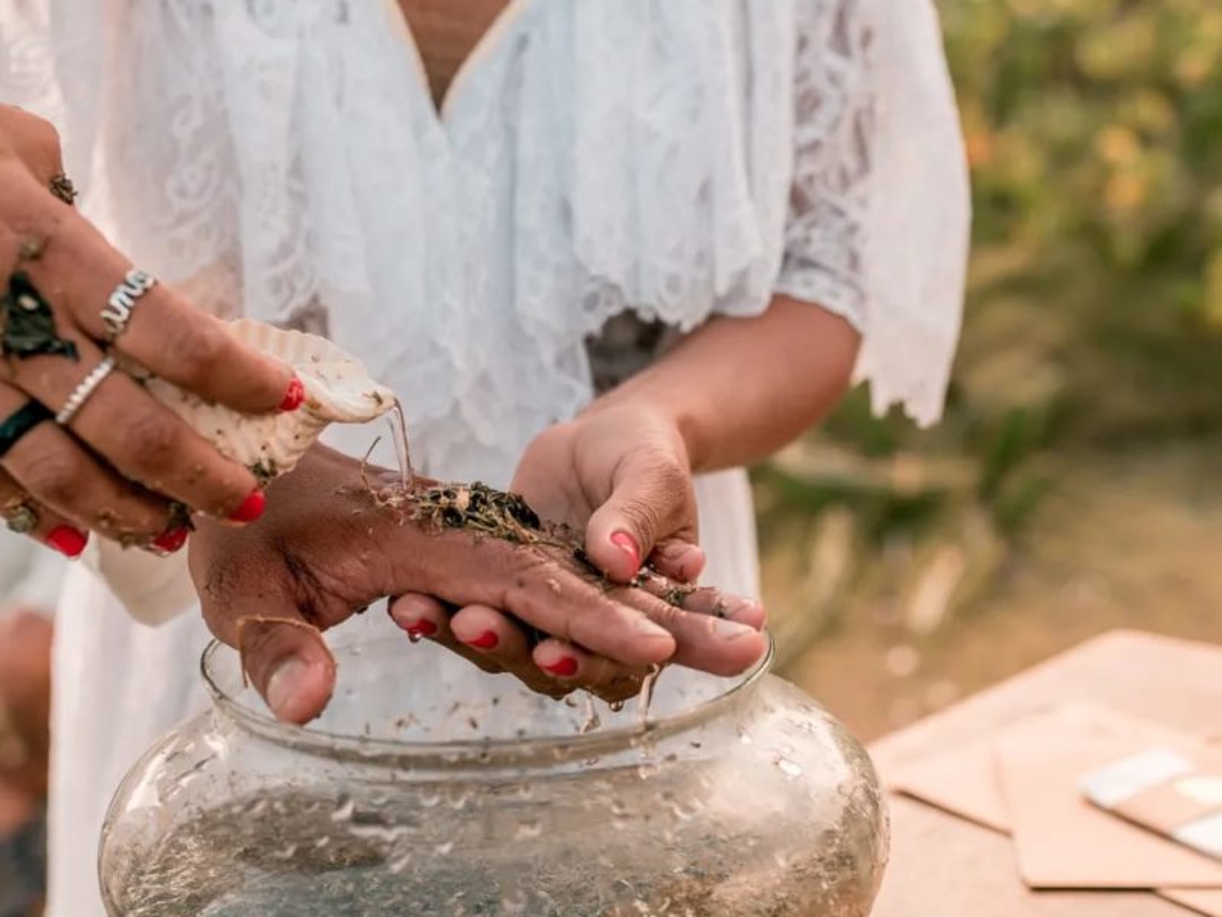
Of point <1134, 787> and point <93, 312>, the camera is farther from point <1134, 787>.
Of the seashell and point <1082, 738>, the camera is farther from point <1082, 738>.
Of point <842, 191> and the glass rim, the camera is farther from point <842, 191>.
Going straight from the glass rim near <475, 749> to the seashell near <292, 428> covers 11.8cm.
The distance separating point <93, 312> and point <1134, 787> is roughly 50.0cm.
